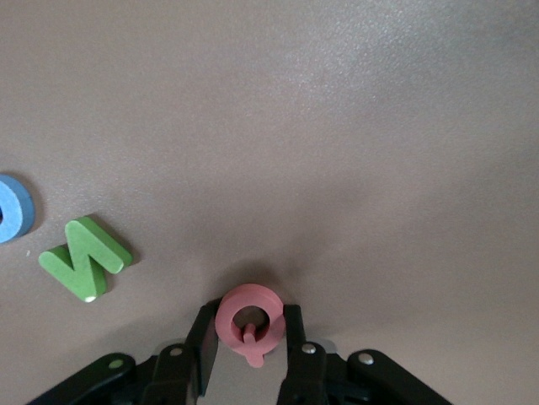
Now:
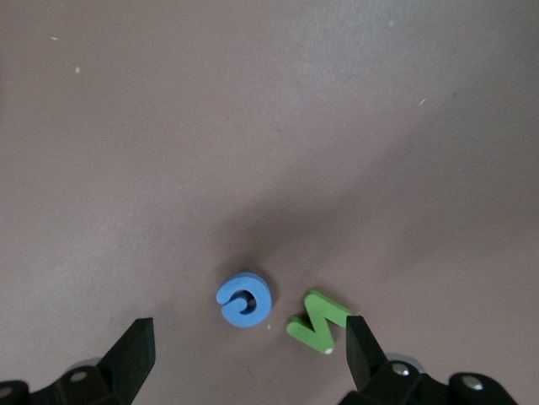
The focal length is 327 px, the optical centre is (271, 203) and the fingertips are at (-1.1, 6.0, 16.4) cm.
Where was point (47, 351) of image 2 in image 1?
out of view
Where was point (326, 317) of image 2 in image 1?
[89, 255]
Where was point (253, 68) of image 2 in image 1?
out of view
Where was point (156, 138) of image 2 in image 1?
out of view
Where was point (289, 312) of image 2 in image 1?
[57, 242]
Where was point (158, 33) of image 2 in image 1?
out of view
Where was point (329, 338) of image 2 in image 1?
[91, 282]
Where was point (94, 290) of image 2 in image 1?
out of view
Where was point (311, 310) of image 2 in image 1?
[71, 240]
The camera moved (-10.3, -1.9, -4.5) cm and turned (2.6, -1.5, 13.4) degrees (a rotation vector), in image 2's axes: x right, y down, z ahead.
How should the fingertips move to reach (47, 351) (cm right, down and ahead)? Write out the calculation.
In image 1: out of view, so can't triangulate
Estimated depth ≈ 21.0 cm
Right of the camera ≈ -14.6 cm
Down from the camera ≈ 9.6 cm
Offset = (right, down, depth) − fingertips = (-14.6, 9.6, 21.0) − (-1.1, 6.0, 16.4) = (-13.5, 3.6, 4.6) cm
Would closing now pinch that exact spot? no
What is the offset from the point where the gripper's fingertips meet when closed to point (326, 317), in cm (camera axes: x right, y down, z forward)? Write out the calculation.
In image 1: (89, 255)
Lens distortion: small
Without the rotation = (89, 255) rotated by (-2.6, 1.5, -13.4) degrees = (117, 309)
Parallax in x = 117 − 326 = -209 px
Pixels from centre = 117 − 271 = -154 px
Depth = (focal length × move right − pixels from centre × move ahead) ÷ parallax = (327 × (-10.3) − (-154) × (-4.5)) ÷ (-209) = (-3368.1 − 693) ÷ (-209) = -4061.1 ÷ (-209) = 19.4 cm
Right of the camera = (x − centre x) × depth ÷ focal length = (326 − 271) × 19.4 ÷ 327 = 3.3 cm
Down from the camera = (y − centre y) × depth ÷ focal length = (317 − 203) × 19.4 ÷ 327 = 6.8 cm
Offset = (right, down, depth) − fingertips = (3.3, 6.8, 19.4) − (-1.1, 6.0, 16.4) = (4.4, 0.8, 3.0) cm
Would closing now pinch that exact spot? no
